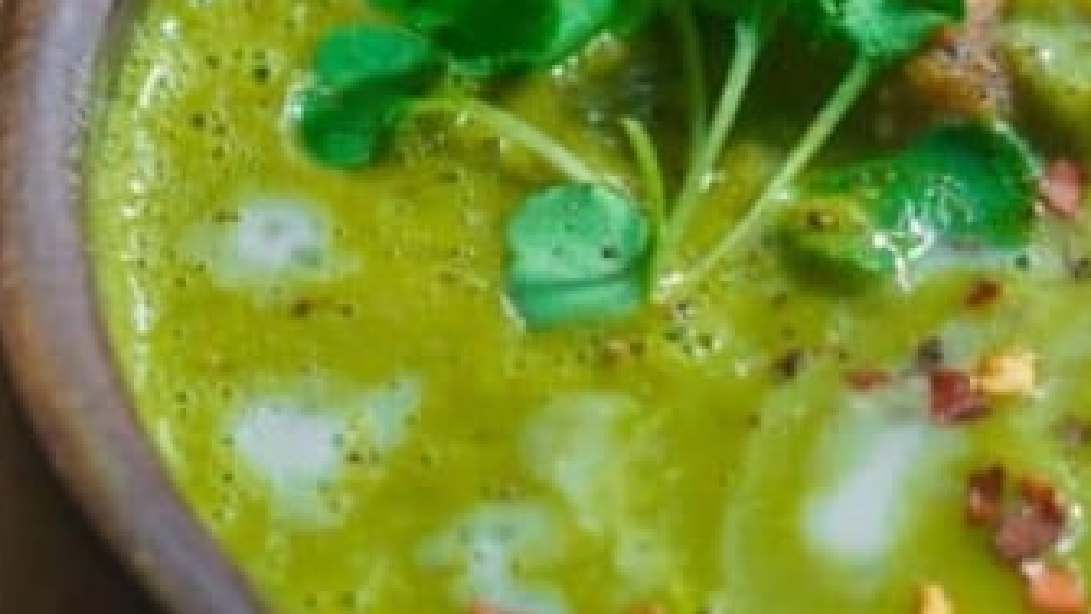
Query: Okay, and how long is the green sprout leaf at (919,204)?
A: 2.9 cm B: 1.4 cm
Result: B: 1.4 cm
